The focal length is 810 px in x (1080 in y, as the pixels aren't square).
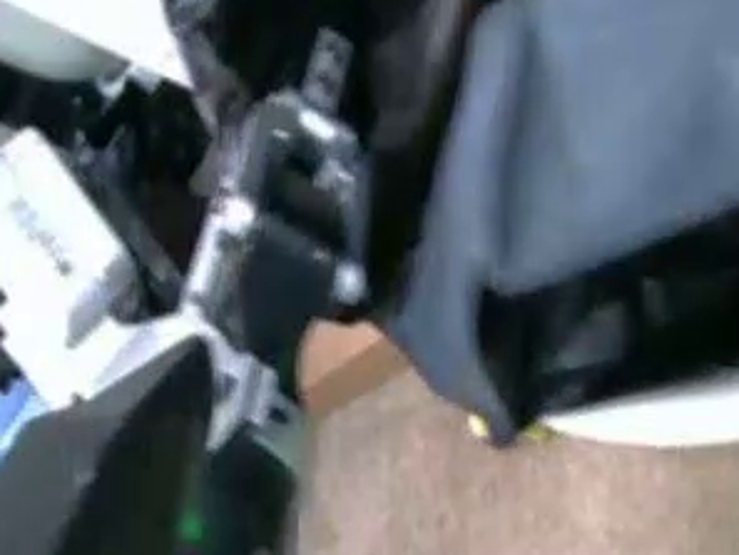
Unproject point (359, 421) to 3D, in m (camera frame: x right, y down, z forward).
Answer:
(-0.009, 0.105, 0.778)

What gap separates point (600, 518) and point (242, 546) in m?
0.394

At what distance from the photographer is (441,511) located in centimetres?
66.4

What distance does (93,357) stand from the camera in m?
0.212

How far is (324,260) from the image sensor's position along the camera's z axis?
0.216 meters

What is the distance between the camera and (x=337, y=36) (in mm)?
271

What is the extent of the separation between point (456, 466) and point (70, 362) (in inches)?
19.07

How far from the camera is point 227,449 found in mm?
205

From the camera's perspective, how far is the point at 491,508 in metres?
0.618

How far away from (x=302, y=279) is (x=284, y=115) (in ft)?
0.131

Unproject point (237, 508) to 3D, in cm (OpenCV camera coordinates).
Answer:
(-3.3, 4.3, 20.0)

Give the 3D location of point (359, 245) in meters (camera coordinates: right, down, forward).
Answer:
(-0.003, -0.007, 0.227)

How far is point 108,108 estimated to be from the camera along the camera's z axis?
1.248m

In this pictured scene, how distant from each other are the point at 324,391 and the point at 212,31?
54.5cm

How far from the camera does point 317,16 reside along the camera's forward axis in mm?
270

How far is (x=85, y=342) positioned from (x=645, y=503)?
0.403 m

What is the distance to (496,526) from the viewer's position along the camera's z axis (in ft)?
2.009
